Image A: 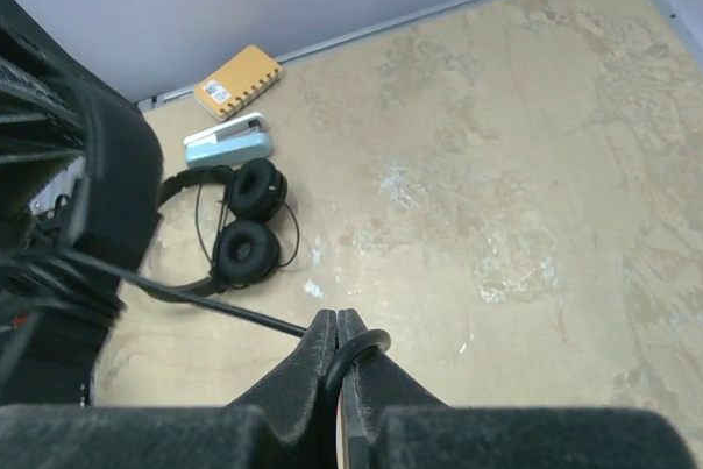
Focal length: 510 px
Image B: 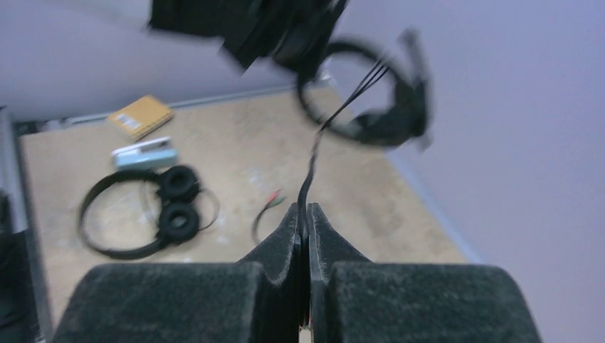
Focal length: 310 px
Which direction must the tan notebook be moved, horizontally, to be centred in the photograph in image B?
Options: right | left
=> right
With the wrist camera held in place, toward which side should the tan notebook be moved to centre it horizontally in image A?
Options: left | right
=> right
